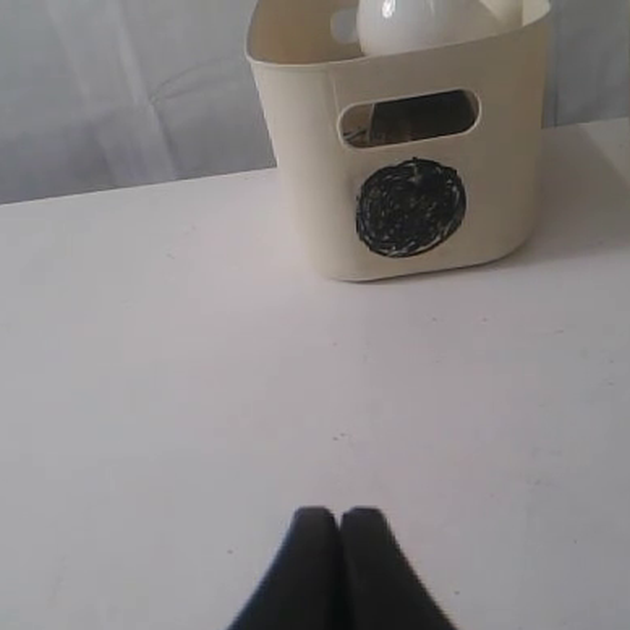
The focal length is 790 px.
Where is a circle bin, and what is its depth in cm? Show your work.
Position in the image: (407, 153)
Endpoints: (272, 140), (540, 140)
Span in the image = 540 − 272 = 268 px
Real span ≈ 15.8 cm
Distance from the camera = focal length × real span / span in the image = 790 × 15.8 / 268 = 46.6 cm
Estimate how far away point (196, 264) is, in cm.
57.4
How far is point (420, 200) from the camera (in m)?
0.469
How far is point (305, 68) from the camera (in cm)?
41.9
